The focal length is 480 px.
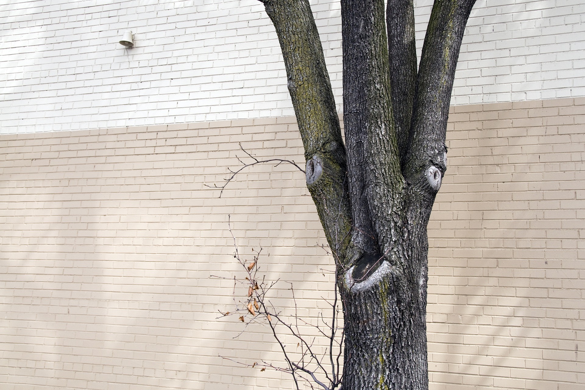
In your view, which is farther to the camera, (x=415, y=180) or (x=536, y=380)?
(x=536, y=380)

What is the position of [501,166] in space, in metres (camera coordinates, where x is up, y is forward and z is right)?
(0.27, 4.62, 2.00)

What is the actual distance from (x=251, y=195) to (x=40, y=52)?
12.1ft

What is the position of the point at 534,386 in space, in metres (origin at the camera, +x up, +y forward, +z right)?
(-1.65, 4.15, 2.08)

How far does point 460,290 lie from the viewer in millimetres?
4520

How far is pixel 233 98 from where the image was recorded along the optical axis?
5578mm

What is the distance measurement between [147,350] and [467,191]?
374cm

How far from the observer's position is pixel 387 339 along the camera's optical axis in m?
2.59

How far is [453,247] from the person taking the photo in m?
4.61

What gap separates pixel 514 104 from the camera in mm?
4684

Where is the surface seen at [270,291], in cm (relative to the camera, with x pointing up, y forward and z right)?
(-101, 505, -23)

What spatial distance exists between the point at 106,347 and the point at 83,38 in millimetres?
3907

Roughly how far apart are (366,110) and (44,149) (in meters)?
4.89

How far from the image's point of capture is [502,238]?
4496 millimetres

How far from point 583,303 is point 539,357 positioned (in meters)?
0.60

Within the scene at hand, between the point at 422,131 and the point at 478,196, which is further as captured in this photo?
the point at 478,196

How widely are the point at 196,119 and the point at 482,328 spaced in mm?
3776

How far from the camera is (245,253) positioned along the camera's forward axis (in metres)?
5.17

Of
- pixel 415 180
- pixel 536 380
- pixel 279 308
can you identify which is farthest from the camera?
pixel 279 308

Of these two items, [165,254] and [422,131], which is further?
[165,254]

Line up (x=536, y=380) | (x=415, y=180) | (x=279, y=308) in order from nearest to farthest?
(x=415, y=180) < (x=536, y=380) < (x=279, y=308)

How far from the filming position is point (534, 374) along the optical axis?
13.7 ft

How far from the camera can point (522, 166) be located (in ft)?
15.0
